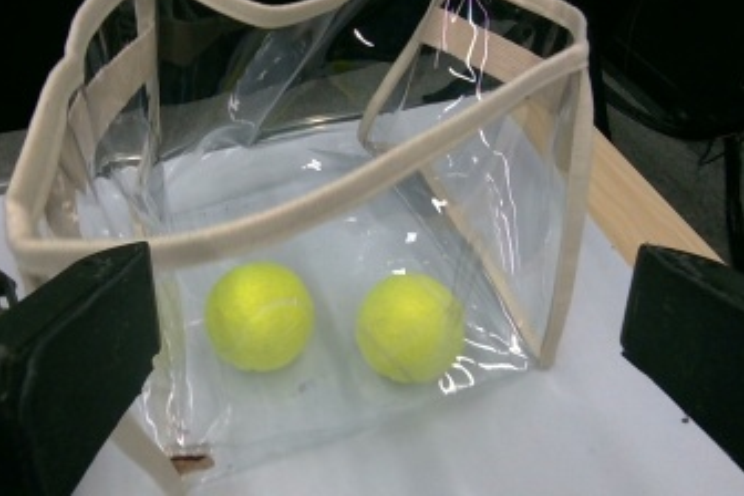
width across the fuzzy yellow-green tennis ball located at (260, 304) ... 7 centimeters
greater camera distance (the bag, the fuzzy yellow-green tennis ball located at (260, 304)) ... The bag
